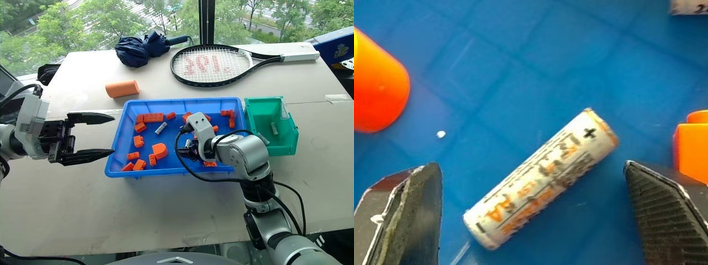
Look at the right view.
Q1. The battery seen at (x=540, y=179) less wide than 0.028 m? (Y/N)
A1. Y

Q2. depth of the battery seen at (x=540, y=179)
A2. about 10.0 cm

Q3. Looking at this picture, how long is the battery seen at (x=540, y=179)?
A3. about 4.7 cm

